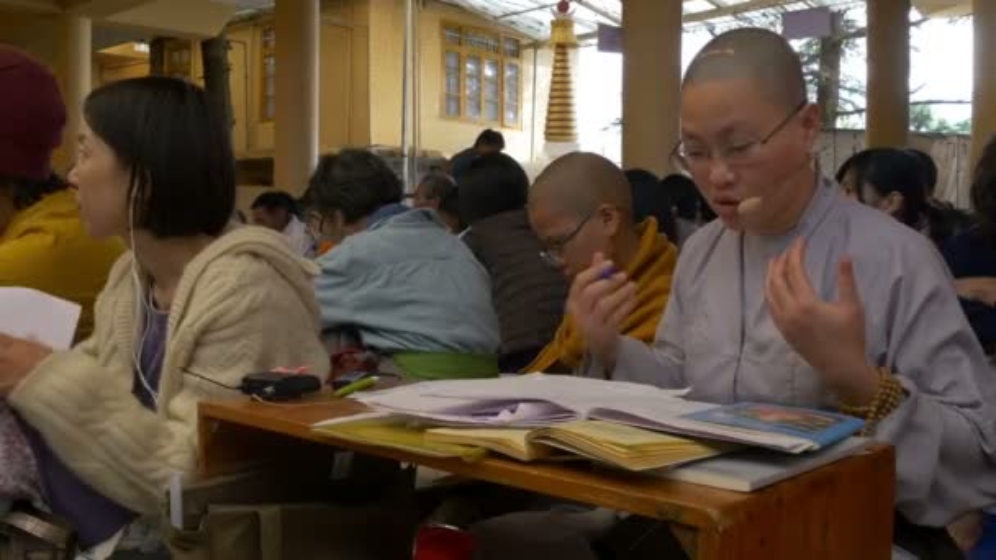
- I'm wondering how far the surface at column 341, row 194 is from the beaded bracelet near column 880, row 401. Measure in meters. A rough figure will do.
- 2.0m
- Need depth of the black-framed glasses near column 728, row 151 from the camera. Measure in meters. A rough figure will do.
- 1.9m
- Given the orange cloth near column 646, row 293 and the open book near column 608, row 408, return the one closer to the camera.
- The open book
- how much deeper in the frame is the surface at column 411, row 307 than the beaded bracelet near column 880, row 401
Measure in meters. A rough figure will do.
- 1.0m
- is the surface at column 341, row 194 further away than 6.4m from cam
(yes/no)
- No
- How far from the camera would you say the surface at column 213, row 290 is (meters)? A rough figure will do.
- 2.0m
